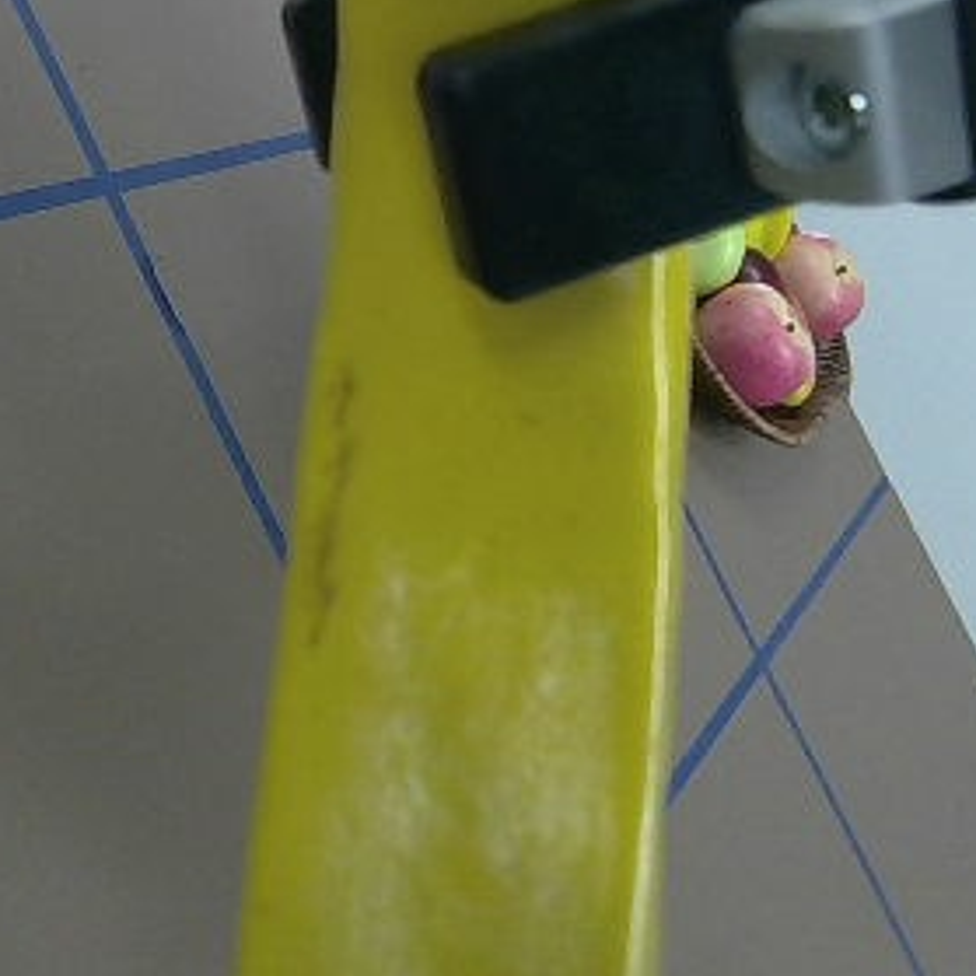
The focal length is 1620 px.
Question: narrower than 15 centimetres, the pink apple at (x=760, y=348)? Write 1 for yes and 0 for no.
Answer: 1

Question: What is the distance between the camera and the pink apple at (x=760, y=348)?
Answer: 110.0 centimetres from the camera.

